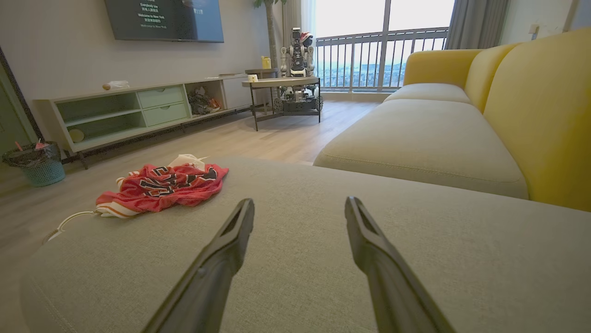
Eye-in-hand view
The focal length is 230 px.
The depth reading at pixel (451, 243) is 28 centimetres.
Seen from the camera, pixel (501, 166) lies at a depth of 56 centimetres.
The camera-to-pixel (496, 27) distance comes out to 253 centimetres.
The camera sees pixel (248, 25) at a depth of 309 centimetres.
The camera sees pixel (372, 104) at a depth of 341 centimetres.
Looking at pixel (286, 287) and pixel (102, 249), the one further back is pixel (102, 249).
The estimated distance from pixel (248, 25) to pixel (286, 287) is 373 centimetres.
